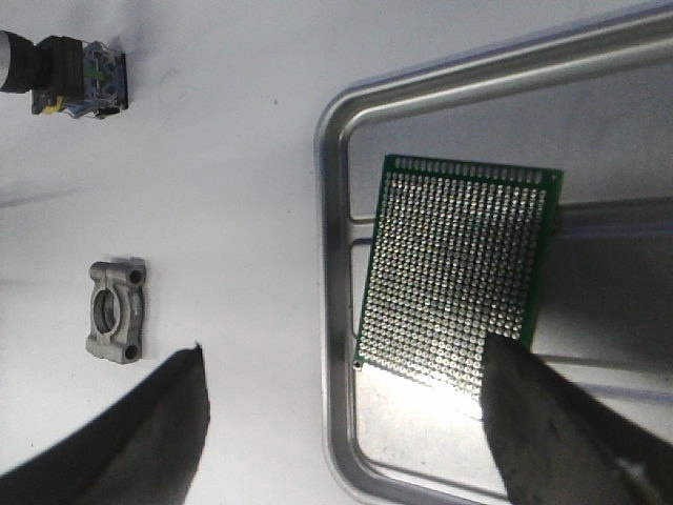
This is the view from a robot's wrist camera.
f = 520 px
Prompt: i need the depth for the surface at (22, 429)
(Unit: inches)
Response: Approximately 14.8 inches.

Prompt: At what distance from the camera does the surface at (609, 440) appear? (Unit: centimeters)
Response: 7.4 centimeters from the camera.

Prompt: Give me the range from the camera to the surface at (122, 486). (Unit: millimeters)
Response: I'd estimate 75 millimeters.

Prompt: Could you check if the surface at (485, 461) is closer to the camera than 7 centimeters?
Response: Nope

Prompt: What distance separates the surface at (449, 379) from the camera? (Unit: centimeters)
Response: Depth: 17.2 centimeters.

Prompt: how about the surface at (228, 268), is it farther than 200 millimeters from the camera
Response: Yep

